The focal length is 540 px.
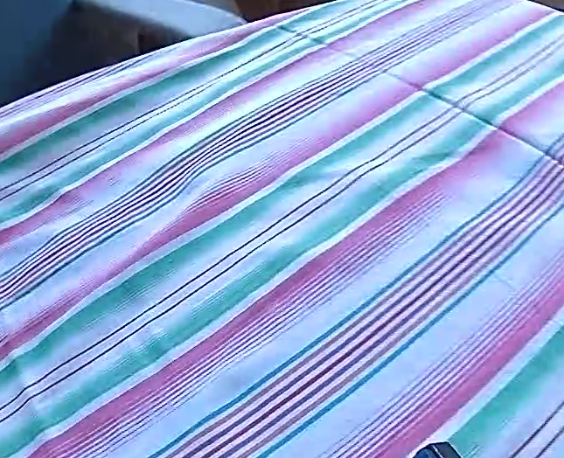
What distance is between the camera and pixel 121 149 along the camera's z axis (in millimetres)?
398

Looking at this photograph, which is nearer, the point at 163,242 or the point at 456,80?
the point at 163,242

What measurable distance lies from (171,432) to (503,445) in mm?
147

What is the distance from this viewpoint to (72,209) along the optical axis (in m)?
0.361

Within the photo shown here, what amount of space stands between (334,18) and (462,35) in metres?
0.125

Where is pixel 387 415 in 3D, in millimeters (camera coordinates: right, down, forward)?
(47, 78, 218)

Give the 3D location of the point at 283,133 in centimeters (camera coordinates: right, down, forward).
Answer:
(0.2, -6.7, 37.6)

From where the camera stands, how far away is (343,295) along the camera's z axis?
269mm

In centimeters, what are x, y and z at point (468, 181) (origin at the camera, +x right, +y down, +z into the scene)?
(11.3, -3.0, 31.1)

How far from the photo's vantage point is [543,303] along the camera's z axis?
0.794ft

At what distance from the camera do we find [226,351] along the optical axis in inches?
10.11

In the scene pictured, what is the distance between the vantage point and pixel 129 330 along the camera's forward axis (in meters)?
0.277

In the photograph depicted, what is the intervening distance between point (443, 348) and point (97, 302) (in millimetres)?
188

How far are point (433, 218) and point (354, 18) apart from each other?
278mm

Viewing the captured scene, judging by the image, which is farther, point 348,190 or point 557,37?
point 557,37

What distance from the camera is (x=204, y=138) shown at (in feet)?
1.258

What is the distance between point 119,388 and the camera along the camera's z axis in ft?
0.821

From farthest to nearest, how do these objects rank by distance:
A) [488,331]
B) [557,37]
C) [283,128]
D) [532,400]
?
1. [557,37]
2. [283,128]
3. [488,331]
4. [532,400]

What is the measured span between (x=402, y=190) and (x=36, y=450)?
0.807 ft

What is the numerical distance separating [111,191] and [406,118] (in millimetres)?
212

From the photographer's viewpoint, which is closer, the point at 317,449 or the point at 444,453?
the point at 444,453

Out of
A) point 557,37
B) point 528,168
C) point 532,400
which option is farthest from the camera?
point 557,37

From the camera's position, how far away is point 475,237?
10.97 inches
